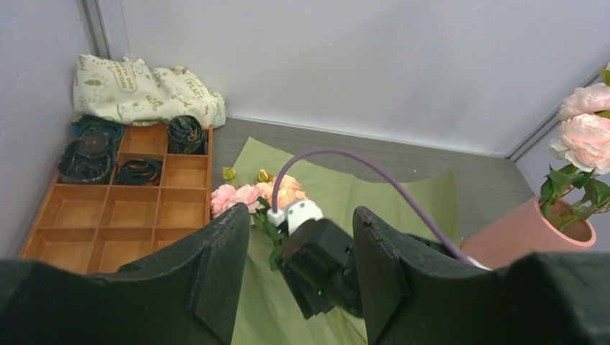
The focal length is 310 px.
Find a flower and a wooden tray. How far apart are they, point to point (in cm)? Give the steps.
Flower: at (581, 145), depth ≈ 36.3 cm
Wooden tray: at (102, 224), depth ≈ 50.8 cm
Difference across the image ≈ 67.1 cm
Depth difference = 50.8 - 36.3 = 14.5 cm
Total distance = sqrt(difference across the image^2 + depth difference^2) = sqrt(67.1^2 + 14.5^2) = 68.6 cm
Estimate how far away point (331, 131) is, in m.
0.867
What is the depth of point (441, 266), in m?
0.075
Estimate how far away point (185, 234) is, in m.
0.546
